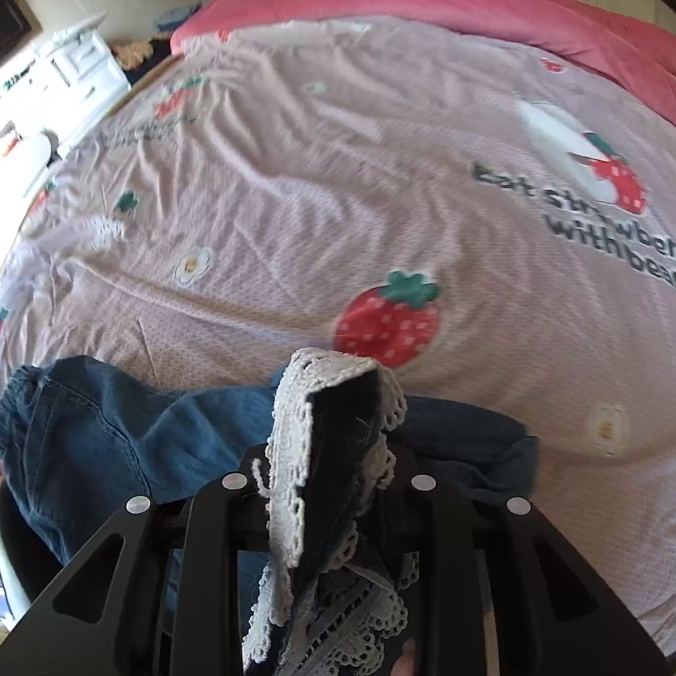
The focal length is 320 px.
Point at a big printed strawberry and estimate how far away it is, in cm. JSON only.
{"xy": [390, 322], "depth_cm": 17.7}
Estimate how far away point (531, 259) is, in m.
0.17
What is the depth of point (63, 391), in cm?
15.9
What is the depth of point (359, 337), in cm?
17.8
